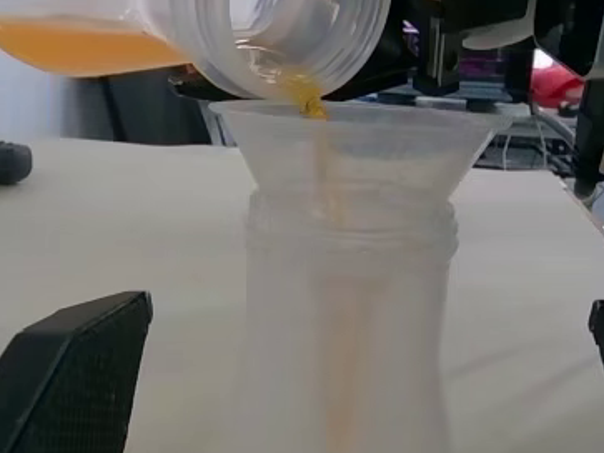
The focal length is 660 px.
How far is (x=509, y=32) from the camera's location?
0.18 m

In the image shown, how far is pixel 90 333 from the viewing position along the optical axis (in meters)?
0.08

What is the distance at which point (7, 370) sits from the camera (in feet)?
0.23

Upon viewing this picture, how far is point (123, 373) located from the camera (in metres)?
0.09

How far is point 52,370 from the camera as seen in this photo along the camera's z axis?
0.221 feet

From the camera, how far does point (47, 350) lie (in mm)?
71

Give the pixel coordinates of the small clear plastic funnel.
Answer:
(351, 150)

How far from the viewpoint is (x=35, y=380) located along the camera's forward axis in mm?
66

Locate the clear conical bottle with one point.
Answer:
(345, 427)
